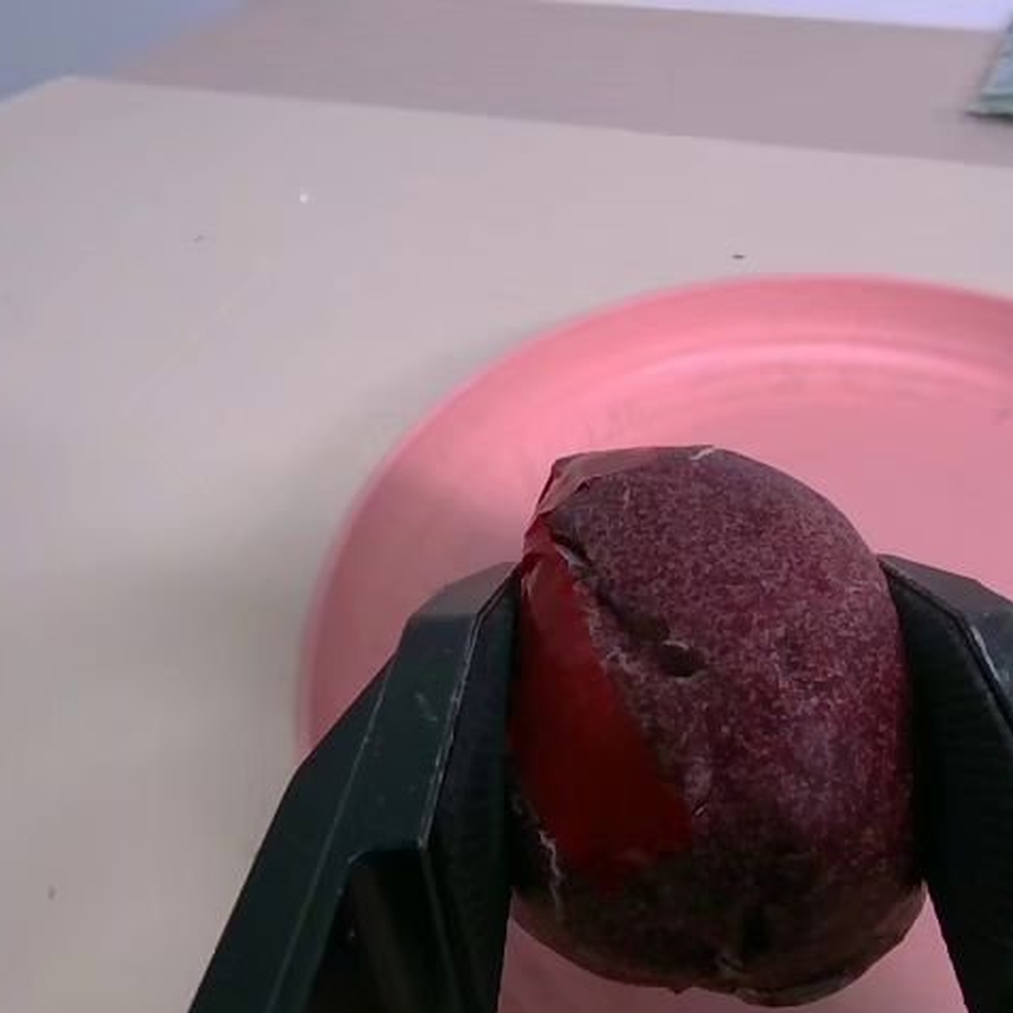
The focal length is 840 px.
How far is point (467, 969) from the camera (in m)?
0.065
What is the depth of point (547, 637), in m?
0.081
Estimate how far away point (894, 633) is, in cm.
8.3
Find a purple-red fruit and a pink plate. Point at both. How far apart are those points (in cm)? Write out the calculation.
Purple-red fruit: at (711, 754), depth ≈ 7.0 cm
Pink plate: at (1009, 445), depth ≈ 18.7 cm
Offset in the image plane ≈ 8.6 cm
Depth offset = 18.7 − 7.0 = 11.7 cm
Distance = √(offset in the image plane² + depth offset²) = √(8.6² + 11.7²) = 14.5 cm
